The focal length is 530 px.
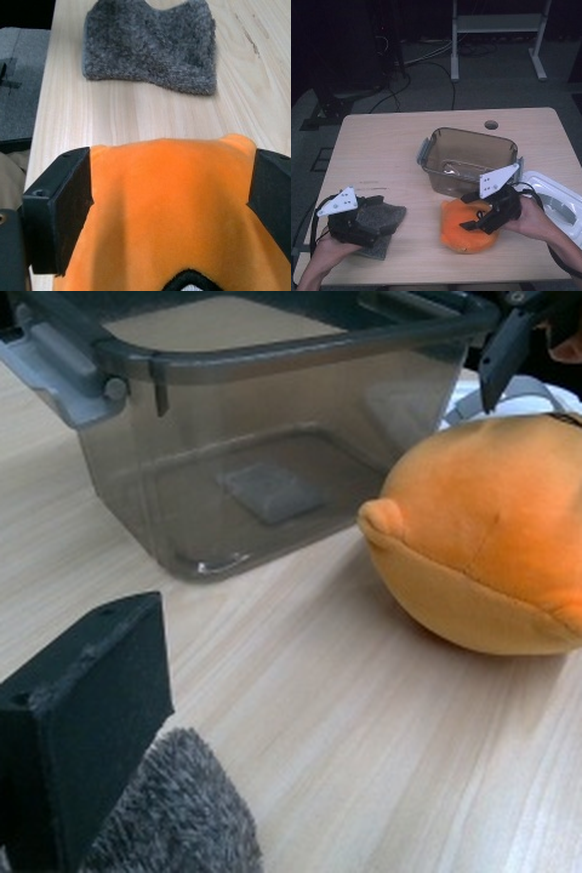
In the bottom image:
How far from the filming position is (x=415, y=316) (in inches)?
13.02

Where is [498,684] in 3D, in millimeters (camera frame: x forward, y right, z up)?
(255, 104, -52)

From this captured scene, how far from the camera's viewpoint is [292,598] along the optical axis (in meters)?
0.291

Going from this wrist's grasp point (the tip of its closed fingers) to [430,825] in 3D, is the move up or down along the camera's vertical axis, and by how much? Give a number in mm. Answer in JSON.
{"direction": "down", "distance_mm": 88}

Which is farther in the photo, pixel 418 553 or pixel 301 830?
pixel 418 553

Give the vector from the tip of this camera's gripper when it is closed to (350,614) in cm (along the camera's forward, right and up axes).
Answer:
(17.3, 1.2, -1.0)

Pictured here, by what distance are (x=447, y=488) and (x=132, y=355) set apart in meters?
0.133

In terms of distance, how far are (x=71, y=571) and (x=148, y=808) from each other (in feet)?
0.518

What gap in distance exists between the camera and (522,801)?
0.689 feet

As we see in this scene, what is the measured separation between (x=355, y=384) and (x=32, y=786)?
0.240 m

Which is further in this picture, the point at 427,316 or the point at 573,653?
the point at 427,316

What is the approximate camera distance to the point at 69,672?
0.230 feet

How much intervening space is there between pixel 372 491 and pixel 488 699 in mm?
150

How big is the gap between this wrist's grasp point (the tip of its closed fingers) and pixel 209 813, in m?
0.104

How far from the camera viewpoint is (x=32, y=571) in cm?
29.4

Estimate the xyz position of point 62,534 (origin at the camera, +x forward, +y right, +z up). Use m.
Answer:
(0.319, -0.132, 0.027)

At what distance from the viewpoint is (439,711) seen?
0.241m

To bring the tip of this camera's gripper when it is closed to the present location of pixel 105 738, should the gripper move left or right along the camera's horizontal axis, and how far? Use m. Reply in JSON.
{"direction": "left", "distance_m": 0.047}

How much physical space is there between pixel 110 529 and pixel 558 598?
0.817ft

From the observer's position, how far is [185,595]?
11.35 inches

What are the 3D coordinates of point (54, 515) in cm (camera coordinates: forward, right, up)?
(33.1, -14.1, 4.0)

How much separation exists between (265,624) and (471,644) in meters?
0.104

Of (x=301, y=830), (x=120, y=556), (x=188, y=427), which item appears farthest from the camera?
(x=120, y=556)

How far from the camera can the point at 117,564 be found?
30.3cm

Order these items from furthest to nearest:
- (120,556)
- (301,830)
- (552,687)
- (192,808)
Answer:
1. (120,556)
2. (552,687)
3. (301,830)
4. (192,808)

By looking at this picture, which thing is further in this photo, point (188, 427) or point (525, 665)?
point (525, 665)

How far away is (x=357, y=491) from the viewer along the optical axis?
32.3 cm
